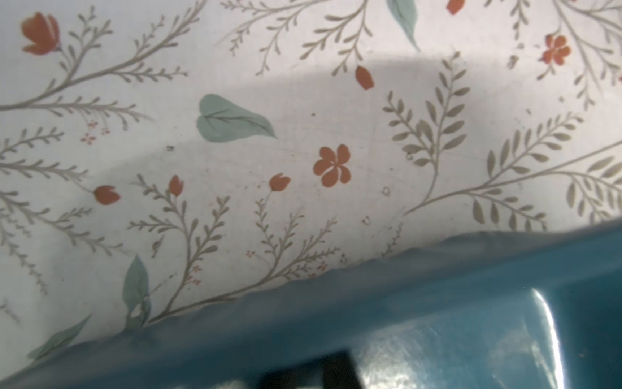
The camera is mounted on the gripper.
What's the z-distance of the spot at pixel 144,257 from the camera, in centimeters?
Somewhere near 9.4 centimeters.
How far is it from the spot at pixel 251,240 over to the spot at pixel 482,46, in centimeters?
roughly 12.2 centimeters
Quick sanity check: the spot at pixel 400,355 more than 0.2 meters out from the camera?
no
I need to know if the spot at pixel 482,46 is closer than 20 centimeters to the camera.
yes
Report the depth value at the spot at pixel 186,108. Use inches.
It's roughly 3.8 inches from the lens.
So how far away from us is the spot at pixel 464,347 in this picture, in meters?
The camera is 0.095 meters from the spot at pixel 464,347.
